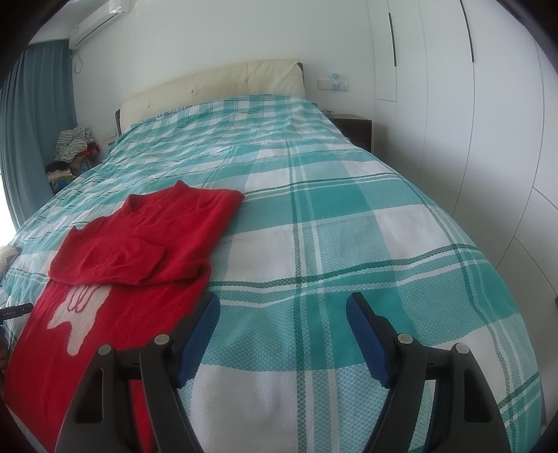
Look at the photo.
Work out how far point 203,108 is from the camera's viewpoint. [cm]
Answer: 119.9 cm
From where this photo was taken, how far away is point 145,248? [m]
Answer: 0.248 m
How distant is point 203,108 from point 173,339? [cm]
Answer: 154.7 cm
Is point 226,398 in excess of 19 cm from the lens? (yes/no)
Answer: no
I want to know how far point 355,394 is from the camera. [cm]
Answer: 11.1 cm
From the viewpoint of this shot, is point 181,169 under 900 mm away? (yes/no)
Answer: yes
